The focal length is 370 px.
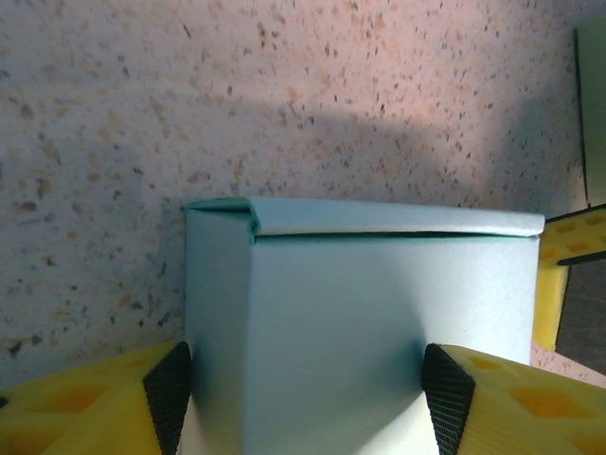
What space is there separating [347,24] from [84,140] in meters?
0.088

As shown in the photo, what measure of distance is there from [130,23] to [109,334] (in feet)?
0.250

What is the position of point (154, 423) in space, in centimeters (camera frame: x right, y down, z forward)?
(-2.9, 3.9, 7.2)

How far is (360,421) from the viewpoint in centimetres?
8.4

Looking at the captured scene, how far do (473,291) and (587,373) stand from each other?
0.219 meters

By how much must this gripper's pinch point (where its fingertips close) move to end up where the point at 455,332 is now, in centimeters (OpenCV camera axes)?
(3.9, -0.6, 0.4)

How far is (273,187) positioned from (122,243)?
4.4 cm

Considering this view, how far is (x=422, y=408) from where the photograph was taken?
96mm

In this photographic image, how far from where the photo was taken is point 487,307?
0.103 m

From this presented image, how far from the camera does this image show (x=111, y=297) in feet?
0.298

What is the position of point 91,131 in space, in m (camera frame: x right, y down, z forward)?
(-0.050, -0.022, 0.086)

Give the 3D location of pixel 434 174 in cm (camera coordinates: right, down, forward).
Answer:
(5.3, -2.1, 14.8)

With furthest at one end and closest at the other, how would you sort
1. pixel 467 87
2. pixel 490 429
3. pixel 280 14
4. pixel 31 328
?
pixel 467 87
pixel 280 14
pixel 31 328
pixel 490 429

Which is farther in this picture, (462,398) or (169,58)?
(169,58)

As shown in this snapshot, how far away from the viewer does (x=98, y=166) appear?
0.087m

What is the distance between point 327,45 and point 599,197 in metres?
0.196

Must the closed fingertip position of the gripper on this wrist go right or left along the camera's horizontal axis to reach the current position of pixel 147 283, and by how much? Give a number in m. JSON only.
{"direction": "left", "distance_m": 0.042}

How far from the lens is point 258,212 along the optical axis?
0.211 ft

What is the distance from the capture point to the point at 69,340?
0.087 metres

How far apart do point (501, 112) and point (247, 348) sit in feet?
0.528

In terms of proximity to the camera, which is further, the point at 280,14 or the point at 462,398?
the point at 280,14

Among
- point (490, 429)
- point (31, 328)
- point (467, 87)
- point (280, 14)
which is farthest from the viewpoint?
point (467, 87)

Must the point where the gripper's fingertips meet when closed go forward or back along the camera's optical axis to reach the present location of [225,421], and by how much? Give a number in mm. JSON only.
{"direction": "back", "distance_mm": 18}

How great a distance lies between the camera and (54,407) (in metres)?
0.064

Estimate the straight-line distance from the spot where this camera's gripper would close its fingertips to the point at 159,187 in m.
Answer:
0.059

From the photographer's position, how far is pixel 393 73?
0.132 meters

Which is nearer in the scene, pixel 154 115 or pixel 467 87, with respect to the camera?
pixel 154 115
